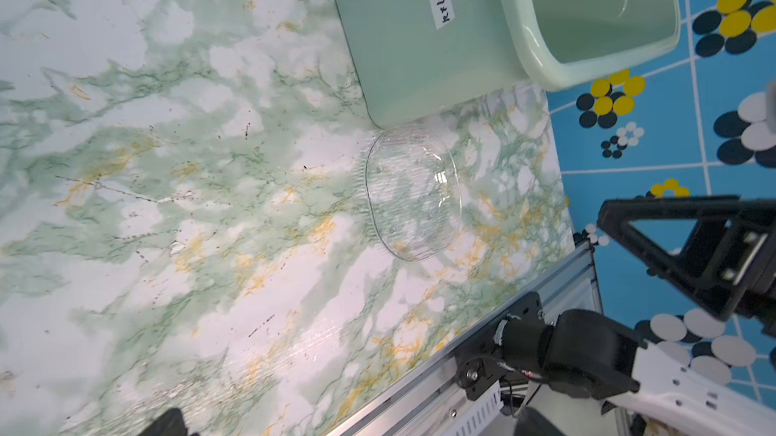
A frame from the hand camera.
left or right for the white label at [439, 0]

That's right.

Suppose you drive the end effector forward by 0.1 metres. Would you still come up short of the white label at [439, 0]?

yes

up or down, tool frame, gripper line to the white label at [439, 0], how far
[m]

Offset is 0.120 metres up.

